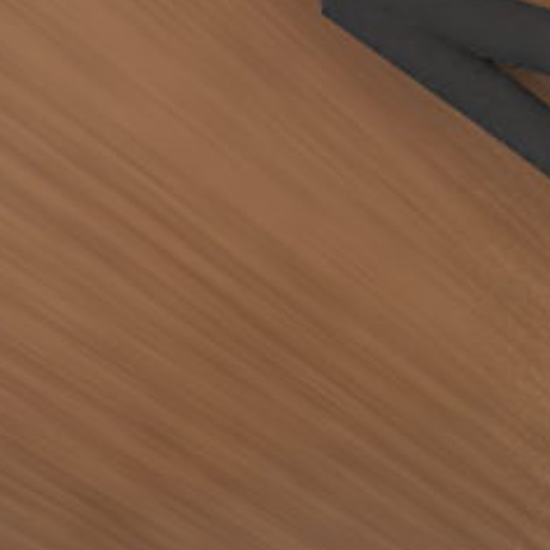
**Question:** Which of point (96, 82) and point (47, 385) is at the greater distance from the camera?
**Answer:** point (47, 385)

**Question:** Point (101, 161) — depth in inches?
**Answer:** 3.4

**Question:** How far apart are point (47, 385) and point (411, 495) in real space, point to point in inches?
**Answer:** 2.0

